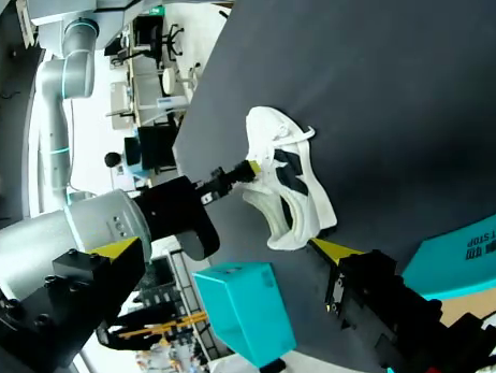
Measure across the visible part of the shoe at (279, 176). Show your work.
Real size ≈ 12.6 cm
Edges: (243, 186), (311, 169)
Size in pixels = √((311 − 243)² + (186 − 169)²) = 70 px
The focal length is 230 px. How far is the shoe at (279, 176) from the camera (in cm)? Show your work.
Distance from the camera = focal length × real size / size in pixels = 230 × 12.6 / 70 = 41.4 cm
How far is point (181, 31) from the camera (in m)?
3.144
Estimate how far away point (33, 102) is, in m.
2.729
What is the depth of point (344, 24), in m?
0.276
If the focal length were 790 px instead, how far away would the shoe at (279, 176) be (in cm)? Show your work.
Distance from the camera = focal length × real size / size in pixels = 790 × 12.6 / 70 = 142.2 cm
